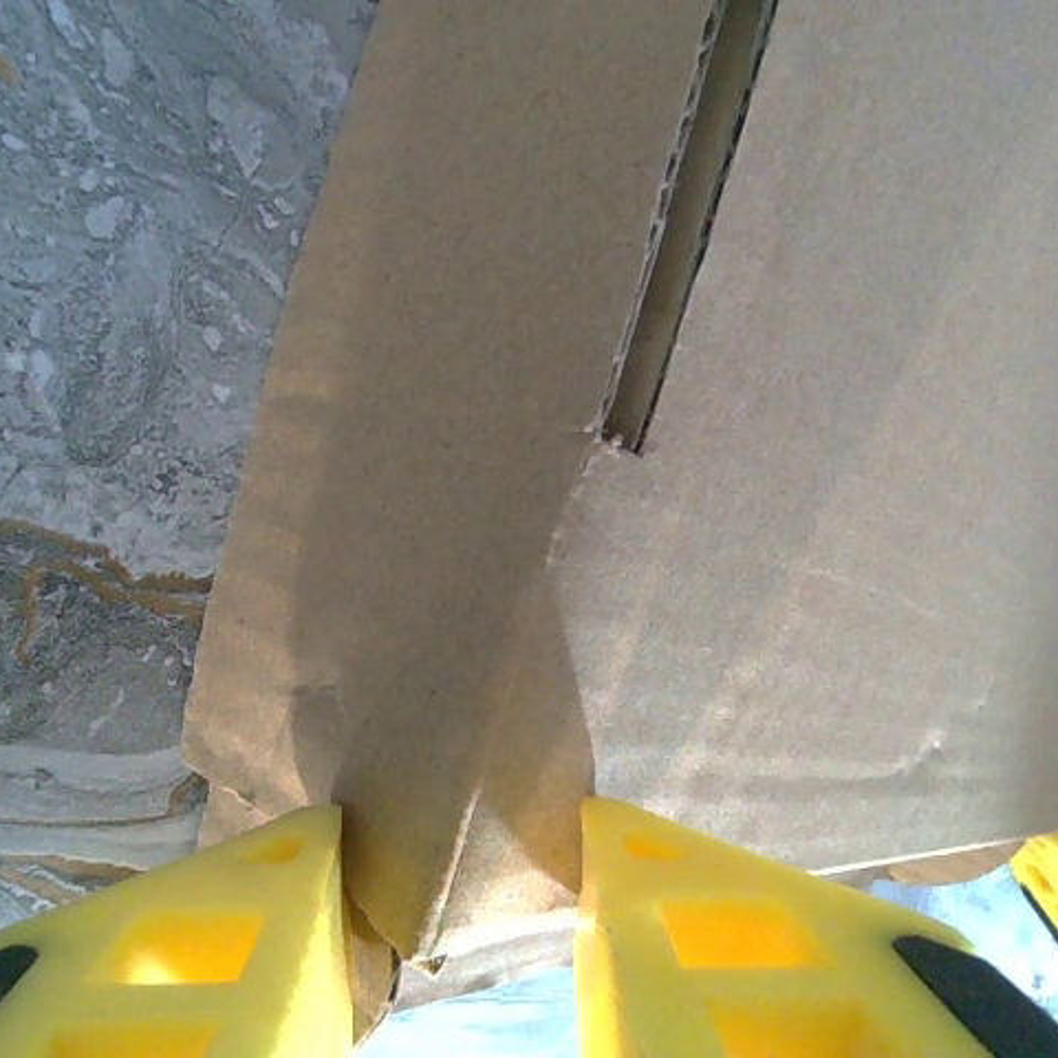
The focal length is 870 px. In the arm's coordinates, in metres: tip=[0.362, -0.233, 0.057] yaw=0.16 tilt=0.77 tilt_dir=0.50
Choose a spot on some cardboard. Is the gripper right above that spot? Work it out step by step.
Cardboard: pixel (825, 629)
Going straight down, the gripper lands at: (455, 855)
Offset right in the image ≈ 0.059 m
Offset up in the image ≈ 0.015 m
Image right, in the arm's axes = (cos(yaw), sin(yaw)) = (cos(0.16), sin(0.16)) = (0.987, 0.159)
Image up, in the arm's axes = (-sin(yaw), cos(yaw)) = (-0.159, 0.987)
Move = offset right × image right + offset up × image up = 0.059 × (0.987, 0.159) + 0.015 × (-0.159, 0.987) = (0.056, 0.024) m
Target = tip + move = (0.362, -0.233) + (0.056, 0.024) = (0.418, -0.209) m
Length of the move = √(0.056² + 0.024²) = 0.061 m
Lined up (within 0.02 m)? 0.061 ≥ 0.02, so no
